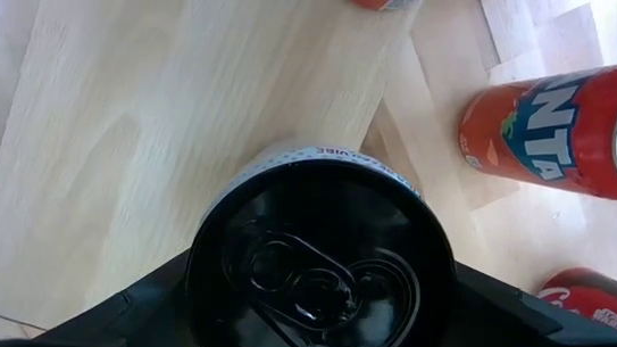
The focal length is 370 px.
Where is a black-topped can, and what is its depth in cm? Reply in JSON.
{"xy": [320, 274], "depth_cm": 8.1}
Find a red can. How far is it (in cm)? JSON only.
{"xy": [552, 132], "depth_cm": 18.3}
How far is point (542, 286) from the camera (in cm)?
30.6
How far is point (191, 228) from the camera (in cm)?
22.8
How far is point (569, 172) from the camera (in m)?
0.180
